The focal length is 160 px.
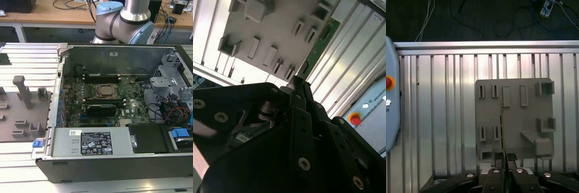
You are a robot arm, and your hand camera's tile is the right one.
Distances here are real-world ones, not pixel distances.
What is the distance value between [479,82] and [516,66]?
0.365ft

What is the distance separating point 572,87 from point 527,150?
21.5 centimetres

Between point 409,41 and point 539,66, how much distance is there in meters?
1.222

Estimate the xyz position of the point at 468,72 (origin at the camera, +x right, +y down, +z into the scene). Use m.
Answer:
(-0.037, -0.066, 0.441)

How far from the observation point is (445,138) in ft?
1.425

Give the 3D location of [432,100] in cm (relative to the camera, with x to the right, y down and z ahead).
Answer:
(-13.6, 1.1, 44.5)

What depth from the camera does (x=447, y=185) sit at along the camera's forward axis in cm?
9.4

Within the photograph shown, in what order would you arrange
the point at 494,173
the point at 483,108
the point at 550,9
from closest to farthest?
1. the point at 494,173
2. the point at 483,108
3. the point at 550,9

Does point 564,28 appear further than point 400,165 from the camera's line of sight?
Yes

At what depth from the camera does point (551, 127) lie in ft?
1.299

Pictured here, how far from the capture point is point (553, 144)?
0.419 meters

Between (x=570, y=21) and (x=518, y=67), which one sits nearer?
(x=518, y=67)

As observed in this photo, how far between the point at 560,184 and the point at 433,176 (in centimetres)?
40.5

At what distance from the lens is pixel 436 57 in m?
0.446

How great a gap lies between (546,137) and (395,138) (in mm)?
406

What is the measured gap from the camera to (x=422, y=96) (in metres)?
0.443

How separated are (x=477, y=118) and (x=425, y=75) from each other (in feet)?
0.605

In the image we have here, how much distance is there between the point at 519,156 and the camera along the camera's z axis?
1.368 feet

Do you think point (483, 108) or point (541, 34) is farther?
point (541, 34)

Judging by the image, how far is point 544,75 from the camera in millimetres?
430

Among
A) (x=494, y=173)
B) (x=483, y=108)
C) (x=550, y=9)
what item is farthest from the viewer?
(x=550, y=9)

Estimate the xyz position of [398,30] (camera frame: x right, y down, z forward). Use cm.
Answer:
(-68.2, -53.7, 134.3)

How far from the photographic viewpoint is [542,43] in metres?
0.433
